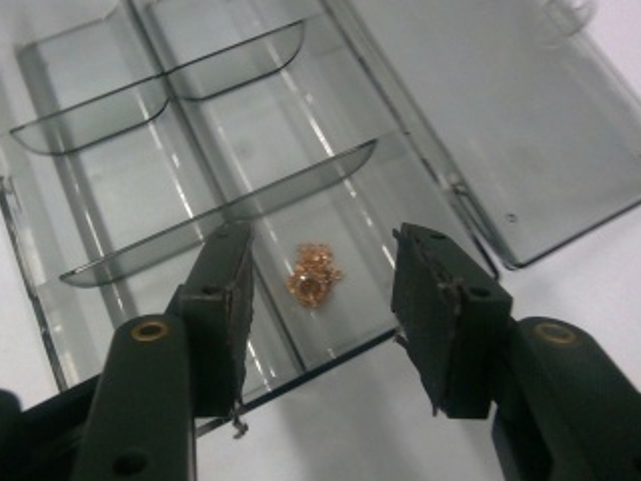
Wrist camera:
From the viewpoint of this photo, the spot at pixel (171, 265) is 6.3 inches away.
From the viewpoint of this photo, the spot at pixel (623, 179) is 7.7 inches away.
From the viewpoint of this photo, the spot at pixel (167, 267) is 6.3 inches away.
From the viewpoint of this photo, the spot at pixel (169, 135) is 6.9 inches away.
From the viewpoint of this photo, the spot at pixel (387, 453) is 6.0 inches away.
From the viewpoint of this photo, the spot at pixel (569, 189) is 7.6 inches away.
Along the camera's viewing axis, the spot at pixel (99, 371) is 5.9 inches out.
